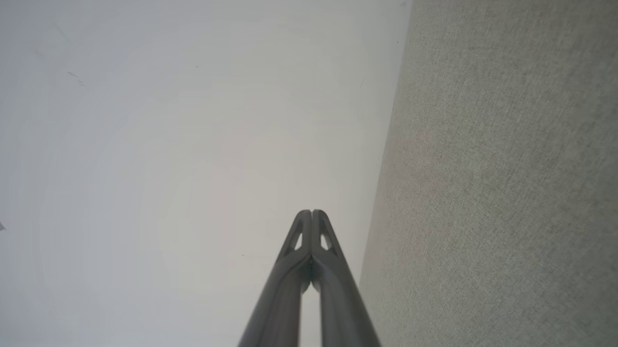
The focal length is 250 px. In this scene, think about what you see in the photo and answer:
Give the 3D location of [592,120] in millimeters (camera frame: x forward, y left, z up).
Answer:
(106, -126, 24)

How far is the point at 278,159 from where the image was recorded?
608mm

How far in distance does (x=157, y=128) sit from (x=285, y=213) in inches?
14.24

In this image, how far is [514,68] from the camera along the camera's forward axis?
14.7cm

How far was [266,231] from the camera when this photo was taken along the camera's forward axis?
699mm

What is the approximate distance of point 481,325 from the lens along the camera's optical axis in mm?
173

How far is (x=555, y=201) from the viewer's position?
0.406ft

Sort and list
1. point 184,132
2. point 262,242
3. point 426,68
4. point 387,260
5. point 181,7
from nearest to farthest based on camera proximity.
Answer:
1. point 426,68
2. point 387,260
3. point 181,7
4. point 184,132
5. point 262,242

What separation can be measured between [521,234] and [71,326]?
125.3 centimetres

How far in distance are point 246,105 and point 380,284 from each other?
432mm

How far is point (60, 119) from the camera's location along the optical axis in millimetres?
512

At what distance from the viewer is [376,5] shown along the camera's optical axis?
0.468 m

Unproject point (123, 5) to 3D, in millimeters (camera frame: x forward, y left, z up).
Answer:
(428, 327, 296)

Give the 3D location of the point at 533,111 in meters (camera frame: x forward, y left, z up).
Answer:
(0.136, -0.124, 0.034)

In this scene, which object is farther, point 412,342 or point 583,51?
point 412,342

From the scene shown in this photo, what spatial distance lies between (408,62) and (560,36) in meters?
0.210

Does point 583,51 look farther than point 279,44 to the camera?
No

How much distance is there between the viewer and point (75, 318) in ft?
2.638

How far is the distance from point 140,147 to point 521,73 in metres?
0.649

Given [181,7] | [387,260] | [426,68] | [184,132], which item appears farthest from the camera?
[184,132]

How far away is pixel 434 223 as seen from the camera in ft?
0.761

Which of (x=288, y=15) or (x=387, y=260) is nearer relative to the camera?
(x=387, y=260)

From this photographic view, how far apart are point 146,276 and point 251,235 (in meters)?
0.355
